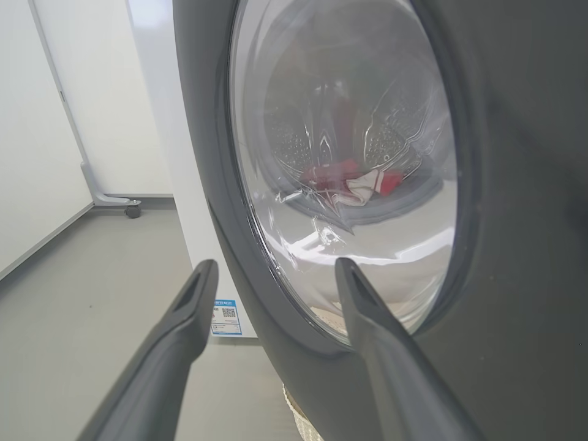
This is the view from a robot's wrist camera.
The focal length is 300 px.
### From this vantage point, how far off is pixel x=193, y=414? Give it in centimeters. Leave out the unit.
49.7

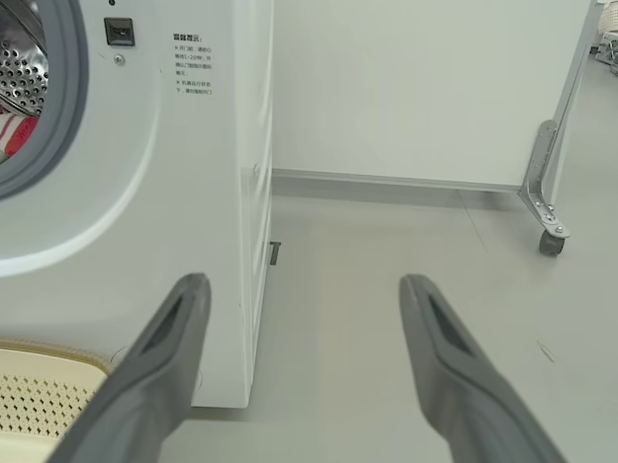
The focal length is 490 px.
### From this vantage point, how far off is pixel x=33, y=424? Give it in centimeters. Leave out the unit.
52.5

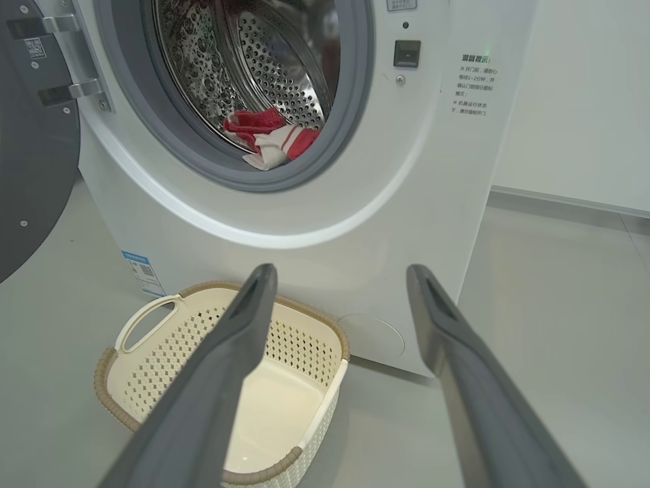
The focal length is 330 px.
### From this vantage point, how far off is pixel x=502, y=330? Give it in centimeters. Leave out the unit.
59.4

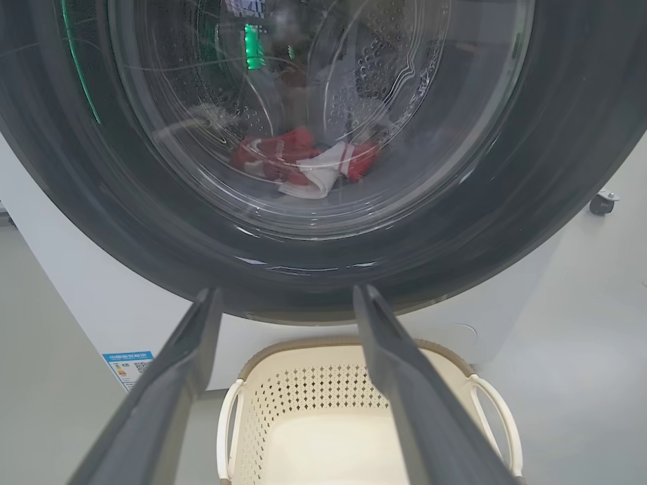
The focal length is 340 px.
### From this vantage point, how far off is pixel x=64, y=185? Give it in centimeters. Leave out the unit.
22.1

